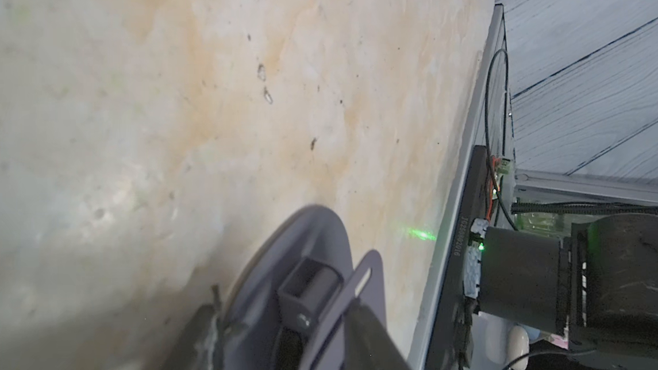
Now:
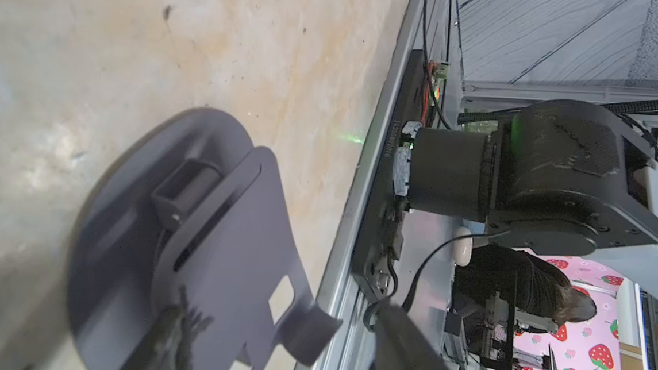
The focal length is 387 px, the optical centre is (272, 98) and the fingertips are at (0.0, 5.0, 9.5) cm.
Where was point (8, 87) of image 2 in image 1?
[222, 221]
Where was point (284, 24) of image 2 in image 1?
[384, 138]
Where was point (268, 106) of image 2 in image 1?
[370, 214]
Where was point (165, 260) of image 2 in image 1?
[304, 366]
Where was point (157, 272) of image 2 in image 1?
out of view
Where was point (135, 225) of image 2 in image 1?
[260, 320]
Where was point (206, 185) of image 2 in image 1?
[327, 288]
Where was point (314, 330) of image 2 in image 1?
out of view
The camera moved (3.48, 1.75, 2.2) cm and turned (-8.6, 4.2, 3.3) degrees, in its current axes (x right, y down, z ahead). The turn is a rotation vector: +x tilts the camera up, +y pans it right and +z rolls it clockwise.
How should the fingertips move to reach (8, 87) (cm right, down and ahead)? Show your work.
Same point in image 1: (222, 221)
Lens distortion: small
Without the rotation = (222, 221) rotated by (8.6, -4.2, -3.3) degrees = (201, 164)
Shift in x = 201 − 8 = 193 px
Pixels from centre = 201 − 272 = -71 px
Depth = (focal length × move right − pixels from centre × move ahead) / shift = (387 × 3.48 − (-71) × 2.2) / 193 = (1346.76 − (-156.2)) / 193 = 1502.96 / 193 = 7.8 cm
Right of the camera = (x − centre x) × depth / focal length = (8 − 272) × 7.8 / 387 = -5.3 cm
Down from the camera = (y − centre y) × depth / focal length = (87 − 98) × 7.8 / 387 = -0.2 cm
Offset = (right, down, depth) − fingertips = (-5.3, -0.2, 7.8) − (0.0, 5.0, 9.5) = (-5.3, -5.2, -1.7) cm
Between the fingers? no
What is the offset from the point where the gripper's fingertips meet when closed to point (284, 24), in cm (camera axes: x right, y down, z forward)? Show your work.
Same point in image 1: (384, 138)
Lens distortion: small
Without the rotation = (384, 138) rotated by (8.6, -4.2, -3.3) degrees = (354, 74)
Shift in x = 354 − 284 = 70 px
Pixels from centre = 354 − 272 = 82 px
Depth = (focal length × move right − pixels from centre × move ahead) / shift = (387 × 3.48 − 82 × 2.2) / 70 = (1346.76 − 180.4) / 70 = 1166.36 / 70 = 16.7 cm
Right of the camera ≈ 0.5 cm
Down from the camera ≈ -3.0 cm
Offset = (right, down, depth) − fingertips = (0.5, -3.0, 16.7) − (0.0, 5.0, 9.5) = (0.5, -8.0, 7.2) cm
Between the fingers? no
